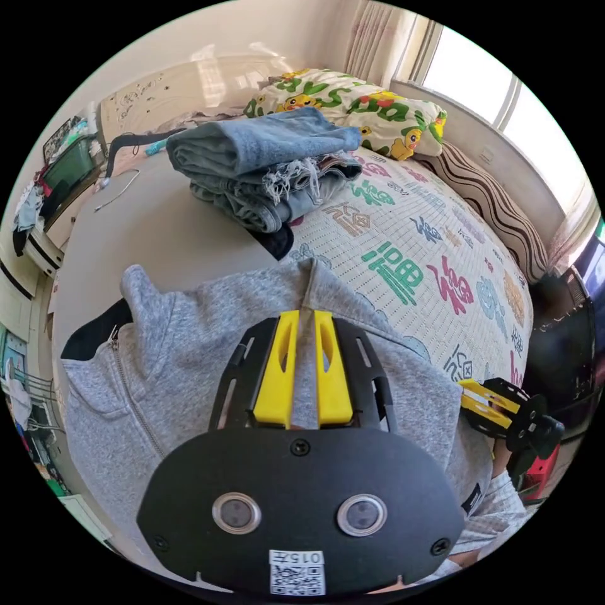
Q1. What distance is the spot at (x=406, y=334) from the camera at in mm? A rough figure will do.
A1. 242 mm

Q2. How far does the camera sit from the spot at (x=329, y=213) in mm? A rough figure will do.
A2. 334 mm

Q3. Say the depth of the spot at (x=229, y=343). I need it in mm. A rough figure will do.
A3. 195 mm

Q4. Work out how far the spot at (x=226, y=292) is from the spot at (x=406, y=334). I need it in mm. A rough figure will do.
A4. 264 mm

Q5. How far from the camera would you say the spot at (x=222, y=364) is in mm? A rough figure will do.
A5. 179 mm

Q6. The spot at (x=420, y=408) nearer to the lens than the spot at (x=323, y=237)? Reply YES or NO.
A6. YES

Q7. For this image, determine the depth of the spot at (x=226, y=292). I need it in mm. A rough figure will do.
A7. 215 mm

Q8. Determine the distance from the spot at (x=222, y=364) to the spot at (x=229, y=343). I need it in mm. A rough figure will do.
A8. 26 mm

